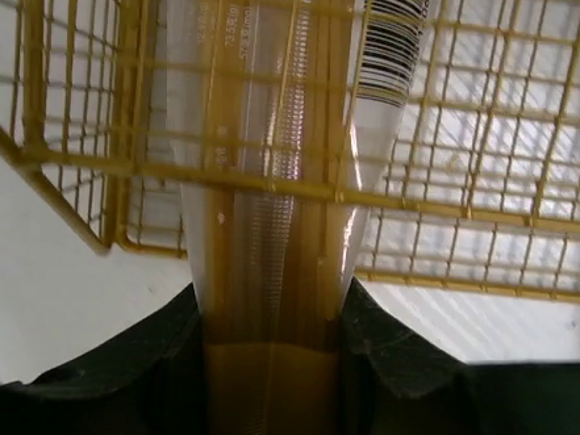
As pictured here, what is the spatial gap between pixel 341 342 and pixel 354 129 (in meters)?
0.04

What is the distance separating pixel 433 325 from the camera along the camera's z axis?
185mm

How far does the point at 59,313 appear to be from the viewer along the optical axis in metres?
0.18

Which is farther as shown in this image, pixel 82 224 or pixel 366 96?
pixel 82 224

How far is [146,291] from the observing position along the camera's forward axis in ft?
0.59

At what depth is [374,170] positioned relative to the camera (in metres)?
0.11

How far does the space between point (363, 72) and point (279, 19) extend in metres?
0.02

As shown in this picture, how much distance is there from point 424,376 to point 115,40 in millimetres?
140

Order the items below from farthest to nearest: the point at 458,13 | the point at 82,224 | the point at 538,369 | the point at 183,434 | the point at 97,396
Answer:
the point at 458,13
the point at 82,224
the point at 183,434
the point at 97,396
the point at 538,369

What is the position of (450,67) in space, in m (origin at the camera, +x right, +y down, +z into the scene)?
(0.052, -0.049, 0.166)

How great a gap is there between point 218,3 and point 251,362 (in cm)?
7.1

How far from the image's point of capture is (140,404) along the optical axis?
6.6 centimetres

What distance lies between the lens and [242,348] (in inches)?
4.05

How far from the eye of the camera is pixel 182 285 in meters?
0.18

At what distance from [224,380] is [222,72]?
0.202 ft

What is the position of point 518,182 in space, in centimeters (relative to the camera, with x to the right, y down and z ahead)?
(7.8, -1.2, 17.5)

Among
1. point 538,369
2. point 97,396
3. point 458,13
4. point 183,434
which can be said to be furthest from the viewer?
point 458,13

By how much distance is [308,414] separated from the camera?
0.10 metres

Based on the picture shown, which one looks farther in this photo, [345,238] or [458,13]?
[458,13]

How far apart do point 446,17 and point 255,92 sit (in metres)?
0.09

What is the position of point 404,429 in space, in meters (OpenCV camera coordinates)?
(0.011, 0.021, 0.050)

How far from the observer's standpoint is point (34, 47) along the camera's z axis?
9.8 cm

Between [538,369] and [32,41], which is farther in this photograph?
[32,41]
